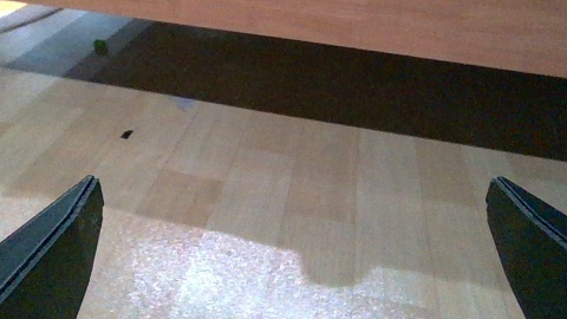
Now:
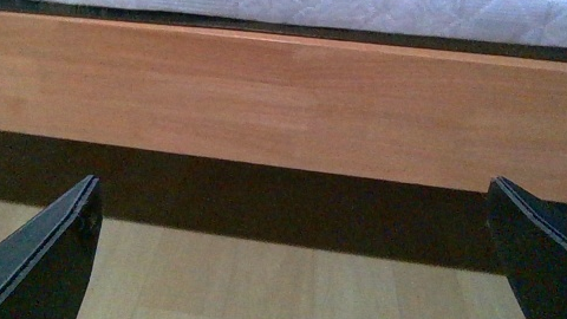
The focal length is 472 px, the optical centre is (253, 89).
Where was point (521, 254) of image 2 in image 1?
on the gripper
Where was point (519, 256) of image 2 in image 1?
on the gripper
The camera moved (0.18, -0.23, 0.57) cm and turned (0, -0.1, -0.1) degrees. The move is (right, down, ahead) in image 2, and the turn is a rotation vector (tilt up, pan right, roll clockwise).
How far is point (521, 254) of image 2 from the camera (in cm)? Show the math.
Match in image 1: it moves with the camera, so can't triangulate
Depth ≈ 8.8 cm
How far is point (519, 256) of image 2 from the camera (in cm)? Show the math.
Match in image 1: it moves with the camera, so can't triangulate
Depth ≈ 8.8 cm
